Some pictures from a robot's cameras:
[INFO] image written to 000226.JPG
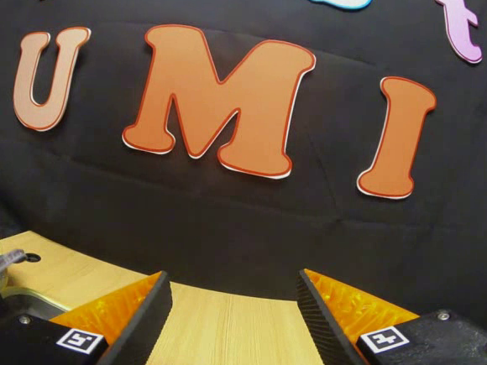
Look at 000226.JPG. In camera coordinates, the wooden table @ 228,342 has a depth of 46.1 centimeters.
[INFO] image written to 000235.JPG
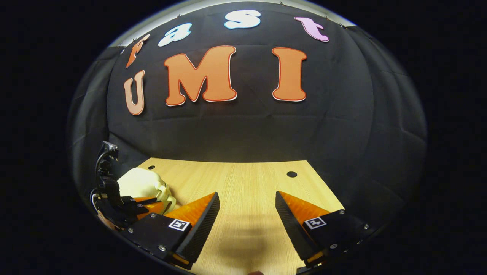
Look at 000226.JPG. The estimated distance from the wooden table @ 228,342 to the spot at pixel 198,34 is 72.0 centimeters.
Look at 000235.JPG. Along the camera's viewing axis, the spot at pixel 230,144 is 60.2 centimeters out.
